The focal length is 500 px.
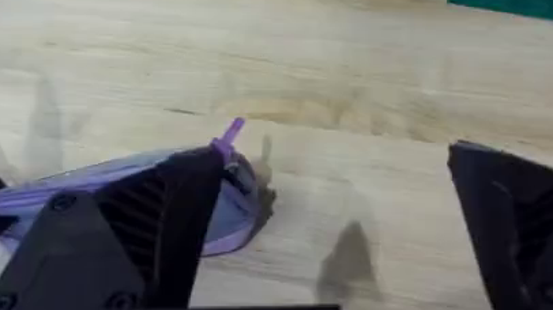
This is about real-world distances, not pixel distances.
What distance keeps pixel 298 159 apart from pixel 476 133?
0.157 meters

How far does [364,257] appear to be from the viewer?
1.344 ft

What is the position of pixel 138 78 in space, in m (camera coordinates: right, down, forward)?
(-0.136, -0.077, 0.511)

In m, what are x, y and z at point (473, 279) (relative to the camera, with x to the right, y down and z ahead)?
(0.155, 0.099, 0.386)

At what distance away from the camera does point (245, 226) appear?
16.30 inches

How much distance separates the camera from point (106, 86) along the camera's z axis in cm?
51.6

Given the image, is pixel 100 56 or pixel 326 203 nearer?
pixel 326 203

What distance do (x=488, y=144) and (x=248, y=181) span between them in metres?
0.206

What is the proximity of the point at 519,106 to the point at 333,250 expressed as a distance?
0.206m

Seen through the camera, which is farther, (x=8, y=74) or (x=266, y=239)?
(x=8, y=74)

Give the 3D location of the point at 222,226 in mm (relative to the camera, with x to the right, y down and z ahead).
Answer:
(-41, 56, 406)

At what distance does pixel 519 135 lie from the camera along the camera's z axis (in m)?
0.409

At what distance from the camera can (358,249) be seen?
0.413 m

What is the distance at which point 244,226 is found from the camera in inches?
16.30

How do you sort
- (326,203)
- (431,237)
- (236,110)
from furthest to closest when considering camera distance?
(236,110) → (326,203) → (431,237)

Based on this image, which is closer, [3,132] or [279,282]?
[279,282]

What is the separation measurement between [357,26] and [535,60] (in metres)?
0.169

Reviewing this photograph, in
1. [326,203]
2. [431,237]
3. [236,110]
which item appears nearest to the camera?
[431,237]

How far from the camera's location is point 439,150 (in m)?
0.421

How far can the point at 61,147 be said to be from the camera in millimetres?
505

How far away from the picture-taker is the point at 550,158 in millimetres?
398

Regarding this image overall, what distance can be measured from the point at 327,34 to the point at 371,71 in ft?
0.195

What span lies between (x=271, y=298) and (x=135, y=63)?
0.886 ft
